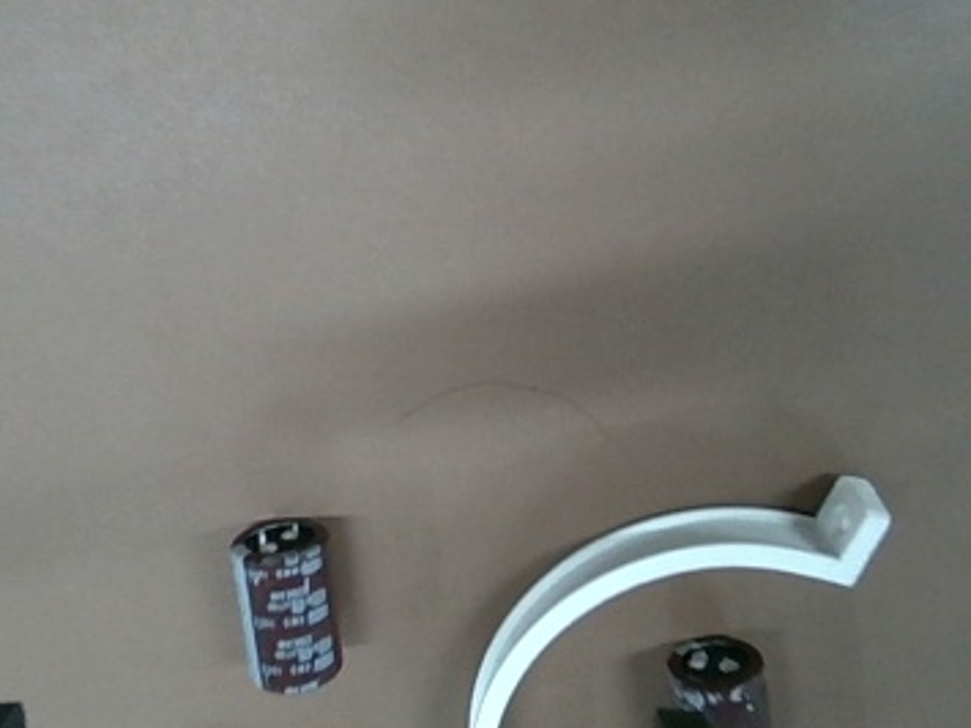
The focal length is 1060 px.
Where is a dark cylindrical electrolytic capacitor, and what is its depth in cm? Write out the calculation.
Position in the image: (283, 606)
Edges: (275, 520), (299, 694)
Span in pixels = sqrt((299 - 275)**2 + (694 - 520)**2) = 176 px
Physical span ~ 5.3 cm
Depth = focal length * physical span / span in pixels = 1060 * 5.3 / 176 = 31.9 cm
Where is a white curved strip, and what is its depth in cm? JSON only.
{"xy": [824, 546], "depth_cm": 31.5}
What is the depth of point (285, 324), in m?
0.322
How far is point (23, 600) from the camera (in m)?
0.351
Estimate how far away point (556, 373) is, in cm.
32.3
